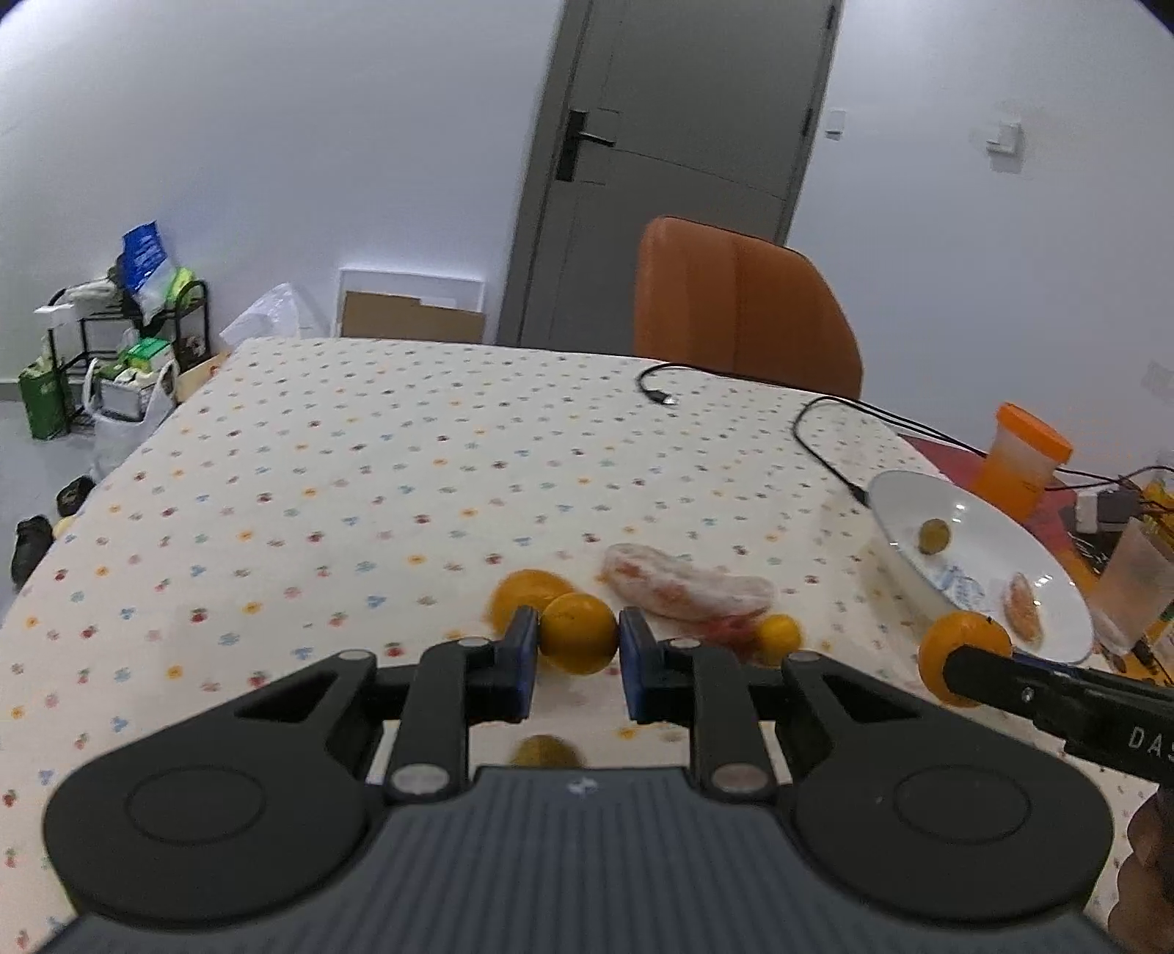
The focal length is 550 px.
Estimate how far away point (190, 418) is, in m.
0.305
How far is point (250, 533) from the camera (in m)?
0.237
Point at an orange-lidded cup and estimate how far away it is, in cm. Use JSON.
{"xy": [1025, 455], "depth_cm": 42.6}
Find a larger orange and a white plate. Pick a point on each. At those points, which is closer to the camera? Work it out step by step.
Larger orange: at (527, 588), depth ≈ 20.8 cm
White plate: at (988, 548), depth ≈ 35.4 cm
Comparison: 20.8 < 35.4
Closer to the camera: larger orange
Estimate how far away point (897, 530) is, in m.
0.345
